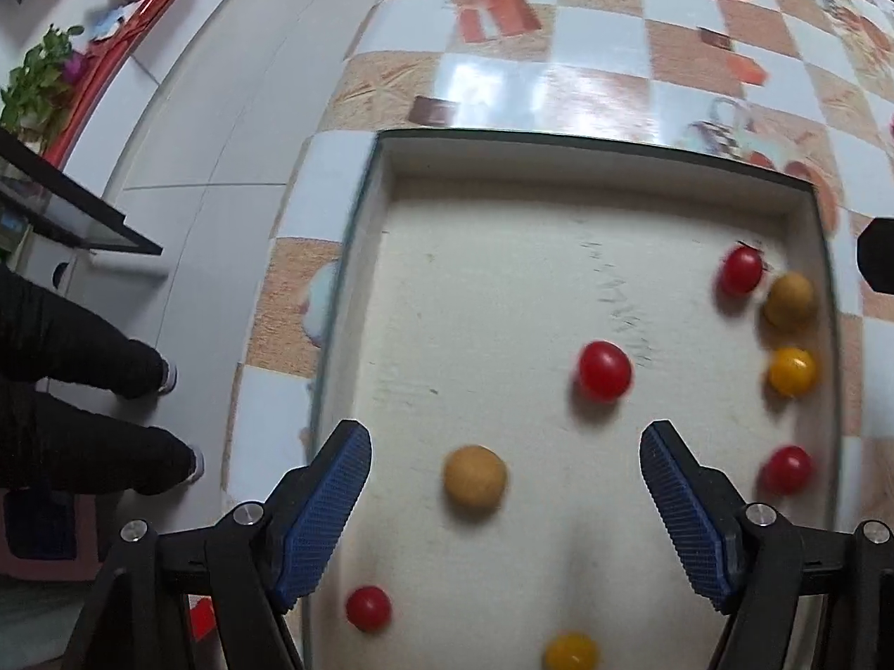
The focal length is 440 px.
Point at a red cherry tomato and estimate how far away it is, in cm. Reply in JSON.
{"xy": [604, 365], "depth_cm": 15.5}
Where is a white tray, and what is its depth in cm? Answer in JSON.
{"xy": [494, 254], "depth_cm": 18.8}
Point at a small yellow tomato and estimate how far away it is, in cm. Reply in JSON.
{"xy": [791, 375], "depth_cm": 15.5}
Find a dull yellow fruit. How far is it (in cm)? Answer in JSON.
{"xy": [475, 476], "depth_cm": 14.4}
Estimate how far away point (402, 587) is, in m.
0.152
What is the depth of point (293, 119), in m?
0.921
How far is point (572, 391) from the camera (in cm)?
17.1
